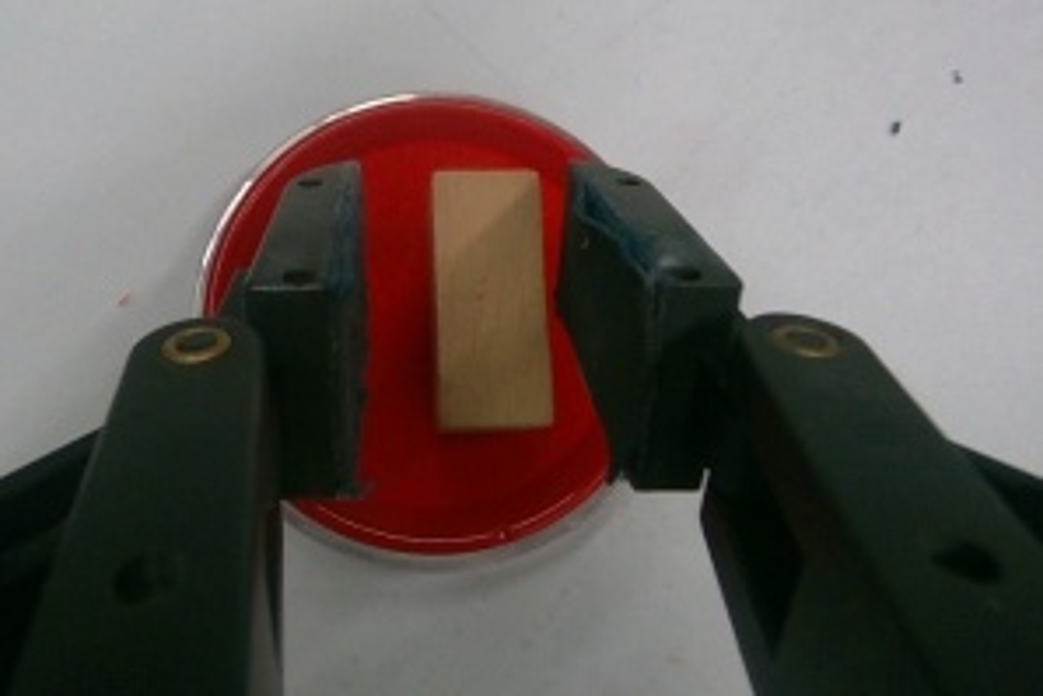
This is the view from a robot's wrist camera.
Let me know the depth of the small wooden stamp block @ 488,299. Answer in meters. 0.100 meters.
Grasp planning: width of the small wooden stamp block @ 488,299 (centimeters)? 1.4 centimeters.
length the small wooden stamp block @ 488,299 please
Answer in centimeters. 3.4 centimeters.
